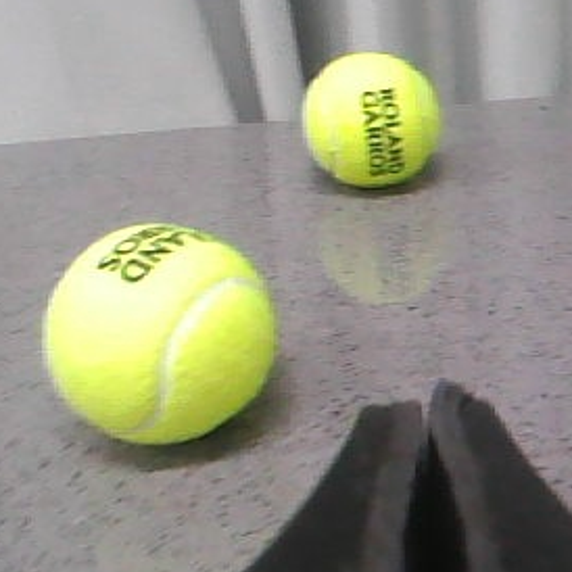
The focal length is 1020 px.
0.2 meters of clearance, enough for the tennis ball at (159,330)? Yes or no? yes
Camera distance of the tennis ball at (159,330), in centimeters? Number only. 28.7
